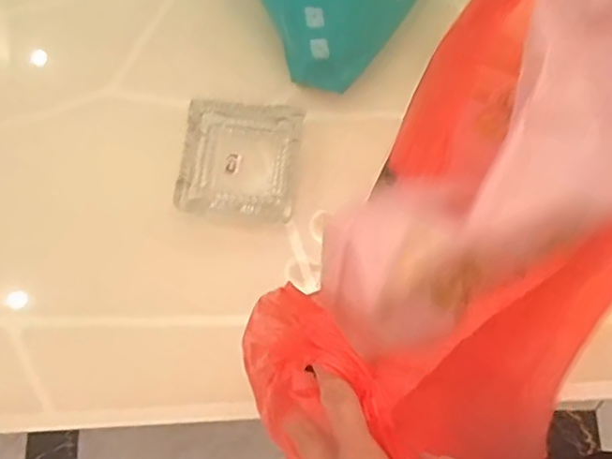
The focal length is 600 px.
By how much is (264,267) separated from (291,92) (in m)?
0.238

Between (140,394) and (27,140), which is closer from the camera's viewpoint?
(140,394)

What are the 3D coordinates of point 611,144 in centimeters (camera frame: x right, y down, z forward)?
(14.8, -4.1, 29.2)

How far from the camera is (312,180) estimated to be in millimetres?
786

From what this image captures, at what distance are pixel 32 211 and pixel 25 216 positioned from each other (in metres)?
0.011

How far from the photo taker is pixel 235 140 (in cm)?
80.3

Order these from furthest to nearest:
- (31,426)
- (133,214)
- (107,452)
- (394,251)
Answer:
(107,452)
(133,214)
(31,426)
(394,251)

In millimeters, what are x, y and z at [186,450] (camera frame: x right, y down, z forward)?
(-248, 460, 1260)

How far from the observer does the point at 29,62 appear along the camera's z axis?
2.783ft

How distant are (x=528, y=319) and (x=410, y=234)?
5.95 inches

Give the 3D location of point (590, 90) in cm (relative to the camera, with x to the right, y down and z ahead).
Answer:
(14.0, -6.9, 29.7)

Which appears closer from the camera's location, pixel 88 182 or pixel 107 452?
pixel 88 182

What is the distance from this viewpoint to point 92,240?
79.8 cm

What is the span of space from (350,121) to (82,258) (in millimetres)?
396

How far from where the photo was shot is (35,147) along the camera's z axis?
827 mm

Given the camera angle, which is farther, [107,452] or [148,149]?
[107,452]

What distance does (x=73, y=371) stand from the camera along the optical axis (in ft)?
2.463

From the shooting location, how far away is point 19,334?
2.462 feet

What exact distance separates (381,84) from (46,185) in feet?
1.540

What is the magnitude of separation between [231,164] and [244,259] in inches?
4.98

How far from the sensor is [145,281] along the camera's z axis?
0.788 metres

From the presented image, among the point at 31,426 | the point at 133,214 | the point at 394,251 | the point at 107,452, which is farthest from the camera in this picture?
the point at 107,452

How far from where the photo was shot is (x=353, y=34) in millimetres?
726
